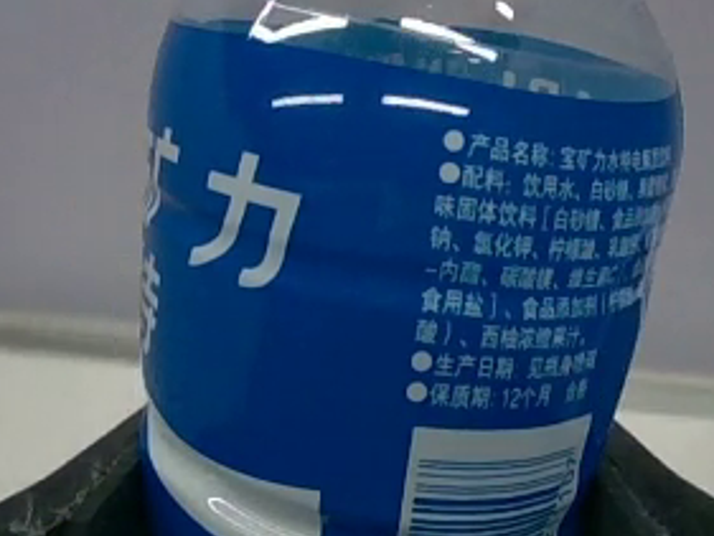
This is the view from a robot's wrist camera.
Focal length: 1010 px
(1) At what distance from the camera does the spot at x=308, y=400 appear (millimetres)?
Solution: Looks like 100 millimetres.
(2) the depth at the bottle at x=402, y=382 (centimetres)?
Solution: Roughly 9.7 centimetres.
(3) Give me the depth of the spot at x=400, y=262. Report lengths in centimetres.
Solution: It's 9.3 centimetres away.
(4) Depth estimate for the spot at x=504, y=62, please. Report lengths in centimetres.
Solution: Around 9.1 centimetres.
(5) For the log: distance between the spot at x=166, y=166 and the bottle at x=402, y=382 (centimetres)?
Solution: About 3.3 centimetres, straight-line.
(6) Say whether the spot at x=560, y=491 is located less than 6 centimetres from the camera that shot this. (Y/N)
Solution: N
